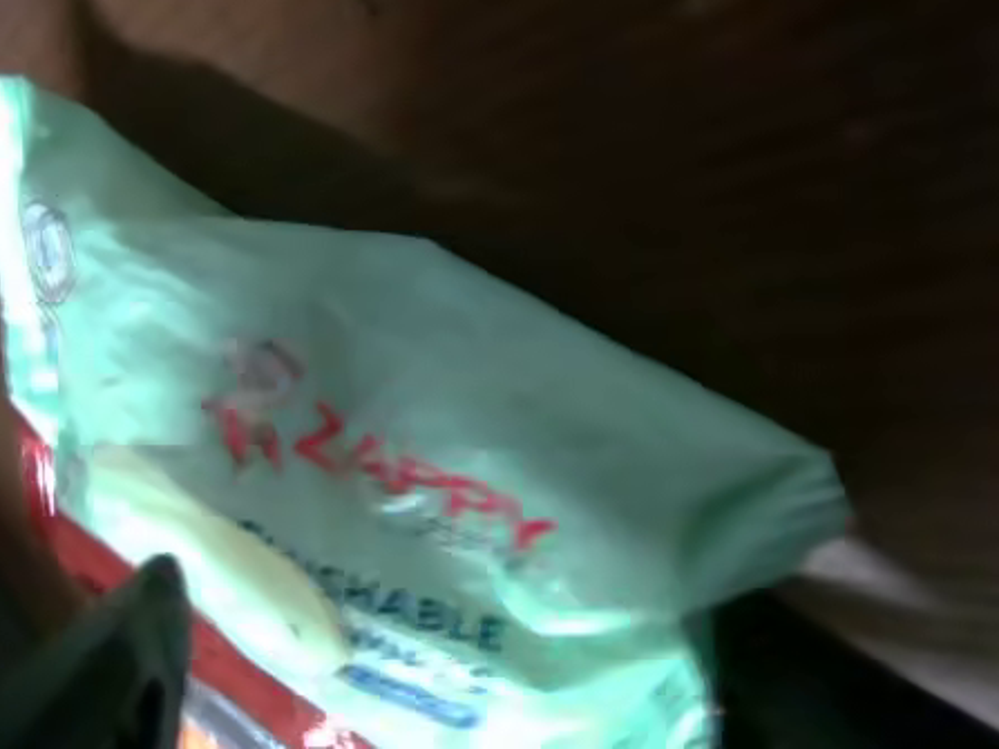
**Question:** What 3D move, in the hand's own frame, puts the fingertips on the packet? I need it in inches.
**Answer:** 0.4 to the right, 1.0 up, 0.4 back

